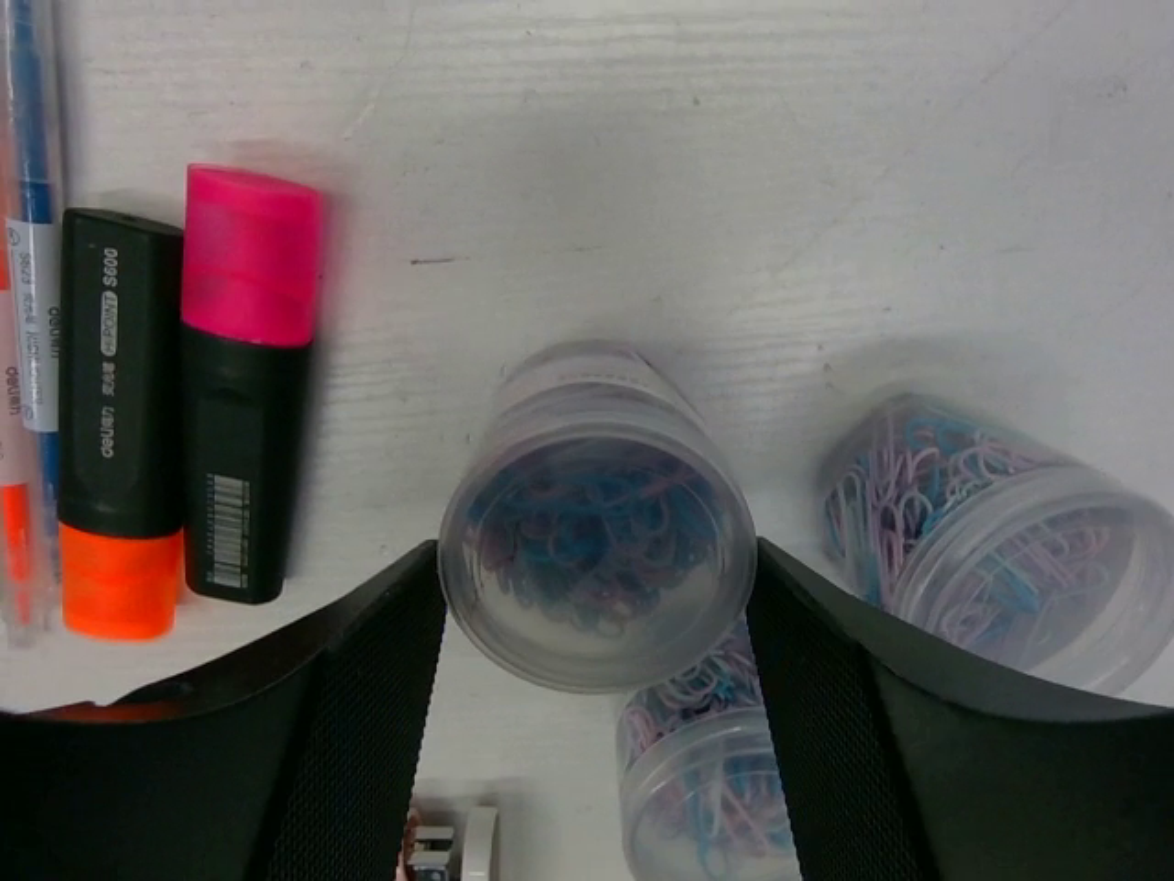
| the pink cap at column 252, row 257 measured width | 2.7 centimeters. |
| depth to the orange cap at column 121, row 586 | 17.7 centimeters. |
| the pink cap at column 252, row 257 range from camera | 14.5 centimeters. |
